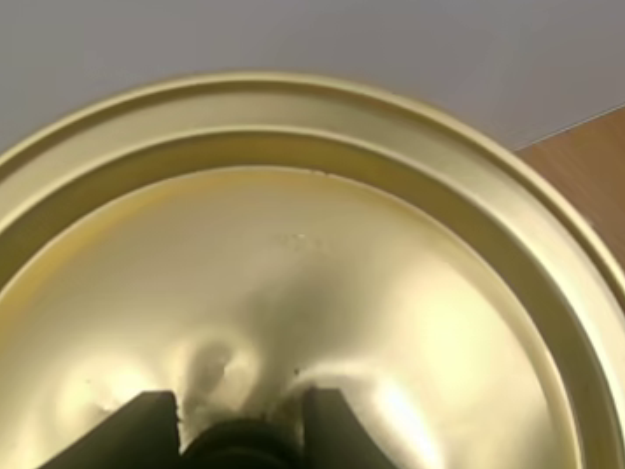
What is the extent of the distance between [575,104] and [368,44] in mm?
217

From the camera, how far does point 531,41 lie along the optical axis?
38.0 cm

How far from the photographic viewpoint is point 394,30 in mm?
318

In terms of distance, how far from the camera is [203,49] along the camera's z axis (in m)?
0.272

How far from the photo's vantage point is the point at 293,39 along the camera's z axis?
0.291m

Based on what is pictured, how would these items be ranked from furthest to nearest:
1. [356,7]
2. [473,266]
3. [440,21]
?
[440,21]
[356,7]
[473,266]

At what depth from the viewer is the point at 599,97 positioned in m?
0.479

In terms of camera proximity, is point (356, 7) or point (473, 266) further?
point (356, 7)

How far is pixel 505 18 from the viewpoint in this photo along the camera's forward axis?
1.151 ft

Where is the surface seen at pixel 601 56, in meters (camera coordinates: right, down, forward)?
(0.183, -0.112, 0.431)

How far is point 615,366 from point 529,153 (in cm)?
36.7

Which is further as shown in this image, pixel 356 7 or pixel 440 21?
pixel 440 21

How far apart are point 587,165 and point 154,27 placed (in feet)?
1.124

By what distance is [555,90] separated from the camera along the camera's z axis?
0.443 meters

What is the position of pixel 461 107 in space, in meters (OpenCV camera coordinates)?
(0.088, -0.075, 0.405)

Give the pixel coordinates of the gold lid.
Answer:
(258, 317)

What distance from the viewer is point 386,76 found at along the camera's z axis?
1.131ft

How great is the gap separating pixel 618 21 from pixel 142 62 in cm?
29.2
